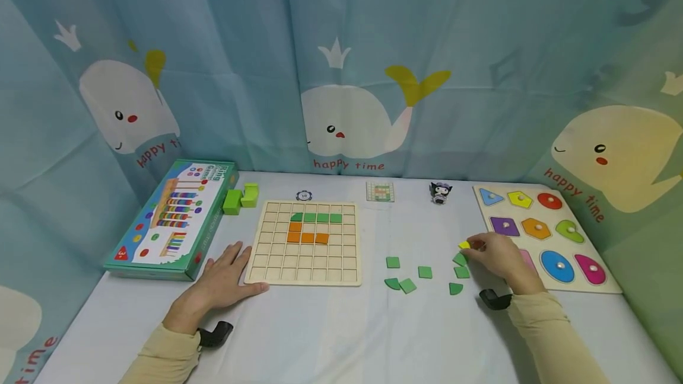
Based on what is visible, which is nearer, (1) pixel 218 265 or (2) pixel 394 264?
(1) pixel 218 265

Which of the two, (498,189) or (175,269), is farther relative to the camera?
(498,189)

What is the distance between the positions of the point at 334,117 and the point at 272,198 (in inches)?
10.12

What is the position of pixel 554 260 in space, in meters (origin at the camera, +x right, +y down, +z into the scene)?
(0.446, 0.160, 0.587)

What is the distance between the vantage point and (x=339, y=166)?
0.725 m

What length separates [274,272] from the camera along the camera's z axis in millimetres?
545

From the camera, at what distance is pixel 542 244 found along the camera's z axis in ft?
2.025

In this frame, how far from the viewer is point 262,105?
0.570 m

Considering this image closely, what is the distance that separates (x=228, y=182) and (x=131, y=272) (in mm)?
274

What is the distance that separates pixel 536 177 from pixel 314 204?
0.599m

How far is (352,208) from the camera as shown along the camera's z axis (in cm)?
66.9

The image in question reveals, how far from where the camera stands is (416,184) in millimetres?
738

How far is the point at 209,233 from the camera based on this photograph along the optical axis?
1.910 ft

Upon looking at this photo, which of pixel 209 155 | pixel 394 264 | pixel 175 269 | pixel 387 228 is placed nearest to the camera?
pixel 175 269

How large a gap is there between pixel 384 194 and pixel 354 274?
0.818 feet

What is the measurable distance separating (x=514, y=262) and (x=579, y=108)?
40.8cm

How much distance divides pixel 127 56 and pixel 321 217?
1.863 feet

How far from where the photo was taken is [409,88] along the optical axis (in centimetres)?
53.7

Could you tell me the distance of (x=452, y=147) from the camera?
660 millimetres

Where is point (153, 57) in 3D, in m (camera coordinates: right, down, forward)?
(-0.341, -0.273, 0.520)

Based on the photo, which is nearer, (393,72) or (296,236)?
(393,72)

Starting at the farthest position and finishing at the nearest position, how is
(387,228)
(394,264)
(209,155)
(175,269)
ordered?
1. (209,155)
2. (387,228)
3. (394,264)
4. (175,269)

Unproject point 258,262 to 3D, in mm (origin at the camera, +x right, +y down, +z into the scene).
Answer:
(-167, 156, 558)
